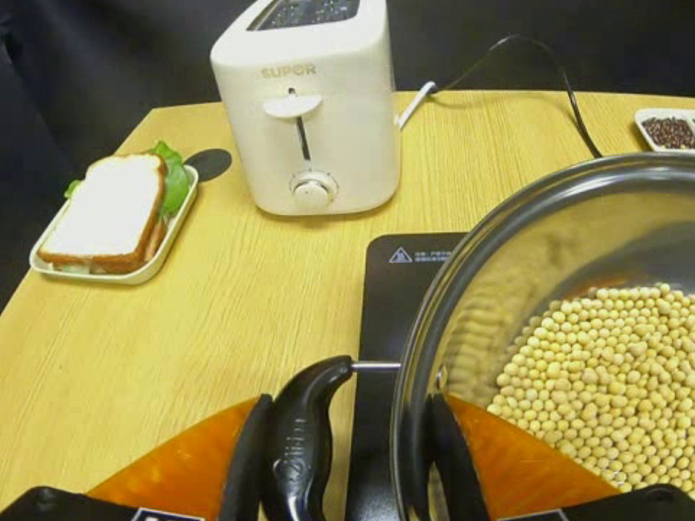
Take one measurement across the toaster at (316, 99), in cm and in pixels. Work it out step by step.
Actual span: about 11.0 cm
Opposite edges: (226, 110), (394, 91)
Span in pixels = sqrt((394 - 226)^2 + (110 - 91)^2) = 169 px
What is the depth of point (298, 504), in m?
0.11
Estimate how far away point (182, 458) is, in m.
0.10
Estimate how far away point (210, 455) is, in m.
0.10
